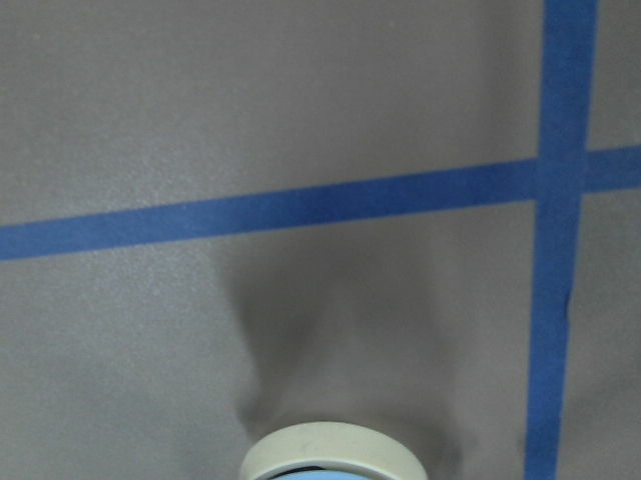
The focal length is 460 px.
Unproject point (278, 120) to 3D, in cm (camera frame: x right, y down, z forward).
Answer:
(-1.0, -3.0, 11.6)

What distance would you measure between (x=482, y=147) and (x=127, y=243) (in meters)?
0.102

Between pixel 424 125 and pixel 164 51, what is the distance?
0.212 ft

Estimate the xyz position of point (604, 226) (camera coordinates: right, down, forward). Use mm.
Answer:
(75, -4, 123)

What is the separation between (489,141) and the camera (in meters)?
0.115

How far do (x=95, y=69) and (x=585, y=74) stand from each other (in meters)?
0.116

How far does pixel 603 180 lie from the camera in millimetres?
117

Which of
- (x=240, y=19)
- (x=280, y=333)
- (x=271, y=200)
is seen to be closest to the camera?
(x=240, y=19)

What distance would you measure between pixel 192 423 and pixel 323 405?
0.165 ft

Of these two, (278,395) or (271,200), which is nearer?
(271,200)

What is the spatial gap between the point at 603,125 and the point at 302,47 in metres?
0.074

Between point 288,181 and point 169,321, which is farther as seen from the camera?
point 169,321

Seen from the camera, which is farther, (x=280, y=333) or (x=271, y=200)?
(x=280, y=333)

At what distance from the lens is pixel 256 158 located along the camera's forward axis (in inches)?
4.78

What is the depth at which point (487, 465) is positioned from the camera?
16.8 centimetres

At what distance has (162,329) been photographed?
0.152 meters

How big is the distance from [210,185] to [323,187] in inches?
1.20

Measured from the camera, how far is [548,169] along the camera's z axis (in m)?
0.117

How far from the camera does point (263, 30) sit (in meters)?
0.106

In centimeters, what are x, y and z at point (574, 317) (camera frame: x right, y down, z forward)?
(7.5, 2.2, 13.8)

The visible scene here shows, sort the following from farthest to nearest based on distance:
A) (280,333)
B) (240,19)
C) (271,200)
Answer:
1. (280,333)
2. (271,200)
3. (240,19)

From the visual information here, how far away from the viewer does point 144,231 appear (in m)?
0.135

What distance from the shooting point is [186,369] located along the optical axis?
160mm
